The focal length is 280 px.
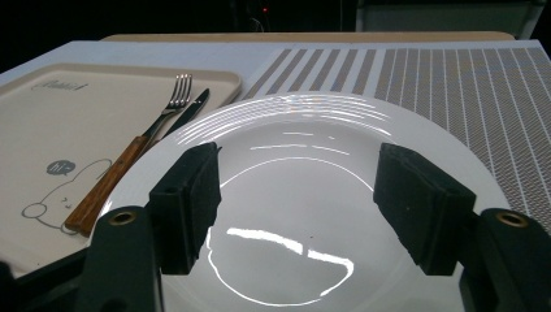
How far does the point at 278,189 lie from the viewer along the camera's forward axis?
199 millimetres

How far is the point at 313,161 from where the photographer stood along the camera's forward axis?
20.9 cm

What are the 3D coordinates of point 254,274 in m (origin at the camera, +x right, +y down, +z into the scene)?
(-0.012, 0.066, 0.157)

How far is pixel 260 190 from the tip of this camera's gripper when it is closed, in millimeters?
91

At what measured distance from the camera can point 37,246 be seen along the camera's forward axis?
193 millimetres

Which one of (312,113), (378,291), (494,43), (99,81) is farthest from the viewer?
(99,81)

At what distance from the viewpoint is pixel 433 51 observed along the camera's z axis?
1.077ft

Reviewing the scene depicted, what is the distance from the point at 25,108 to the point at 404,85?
0.469 metres

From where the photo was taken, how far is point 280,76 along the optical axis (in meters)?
0.338

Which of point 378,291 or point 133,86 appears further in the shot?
point 133,86

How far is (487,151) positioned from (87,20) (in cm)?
145.0

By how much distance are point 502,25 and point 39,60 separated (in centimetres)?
171.3

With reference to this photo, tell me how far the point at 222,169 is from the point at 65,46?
0.601 m

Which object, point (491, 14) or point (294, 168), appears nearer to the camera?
point (294, 168)

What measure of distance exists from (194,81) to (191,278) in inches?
10.35

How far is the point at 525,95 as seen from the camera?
0.249m

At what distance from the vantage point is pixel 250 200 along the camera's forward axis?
19.4 centimetres

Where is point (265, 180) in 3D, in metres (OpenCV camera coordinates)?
(-0.007, 0.018, 0.205)

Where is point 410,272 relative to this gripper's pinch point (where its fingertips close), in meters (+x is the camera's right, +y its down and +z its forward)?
(0.055, 0.048, 0.020)

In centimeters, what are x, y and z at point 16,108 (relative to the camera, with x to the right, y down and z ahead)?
(-34.6, -6.3, 37.5)

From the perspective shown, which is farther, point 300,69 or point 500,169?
point 300,69

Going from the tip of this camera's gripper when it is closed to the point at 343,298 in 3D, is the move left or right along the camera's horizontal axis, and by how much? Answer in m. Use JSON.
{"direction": "right", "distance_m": 0.025}

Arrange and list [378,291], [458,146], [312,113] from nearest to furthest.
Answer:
[378,291], [458,146], [312,113]

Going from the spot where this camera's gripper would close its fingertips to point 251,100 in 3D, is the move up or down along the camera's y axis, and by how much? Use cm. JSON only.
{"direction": "up", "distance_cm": 5.2}

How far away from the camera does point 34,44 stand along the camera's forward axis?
1.037 m

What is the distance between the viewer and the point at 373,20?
59.66 inches

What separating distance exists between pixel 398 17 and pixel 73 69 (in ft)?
4.939
